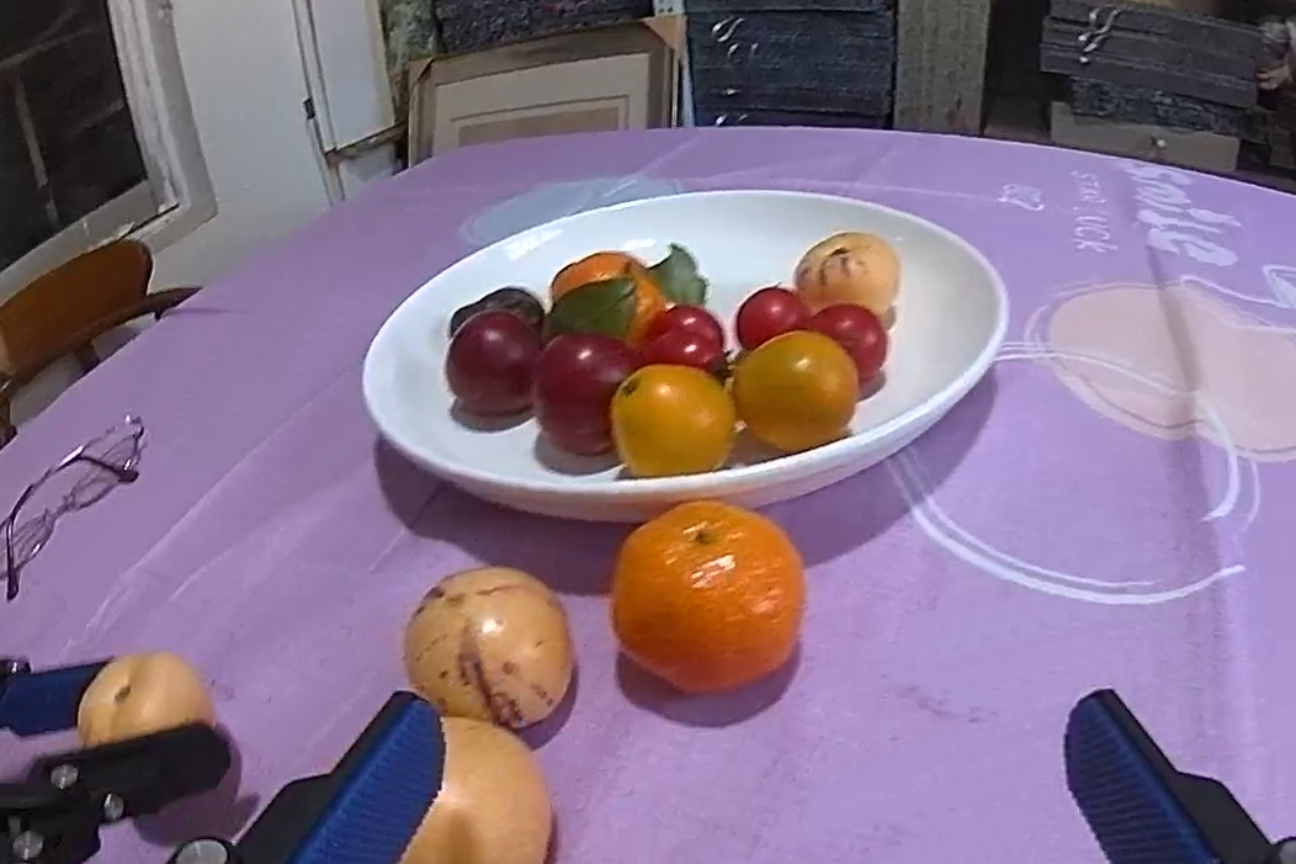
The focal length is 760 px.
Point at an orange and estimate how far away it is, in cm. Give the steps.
Location: (705, 581)
Edges: (611, 597), (803, 597)
Size in pixels = 803 − 611 = 192 px
Real size ≈ 4.5 cm
Depth = focal length × real size ÷ size in pixels = 760 × 4.5 ÷ 192 = 17.8 cm
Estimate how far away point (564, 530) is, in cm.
23.9
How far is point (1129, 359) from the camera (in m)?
0.305
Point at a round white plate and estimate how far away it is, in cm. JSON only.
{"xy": [747, 242], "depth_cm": 38.2}
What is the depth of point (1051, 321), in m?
0.336
